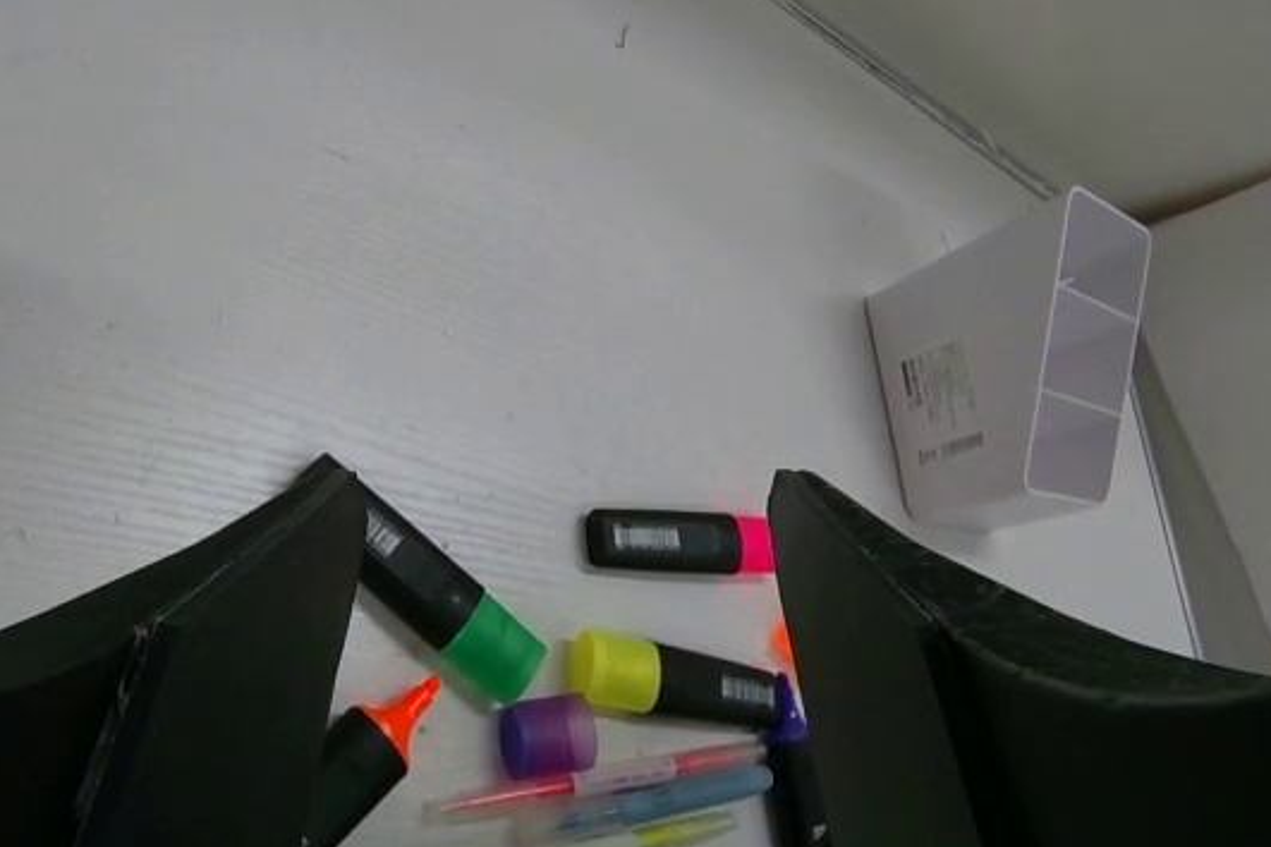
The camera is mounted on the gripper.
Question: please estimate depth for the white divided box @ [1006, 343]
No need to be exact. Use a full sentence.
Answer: From the lens, the white divided box @ [1006, 343] is about 19 inches away.

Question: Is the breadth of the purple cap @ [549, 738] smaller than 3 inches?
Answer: Yes

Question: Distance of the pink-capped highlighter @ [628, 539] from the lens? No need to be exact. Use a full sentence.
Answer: The depth of the pink-capped highlighter @ [628, 539] is 15 inches.

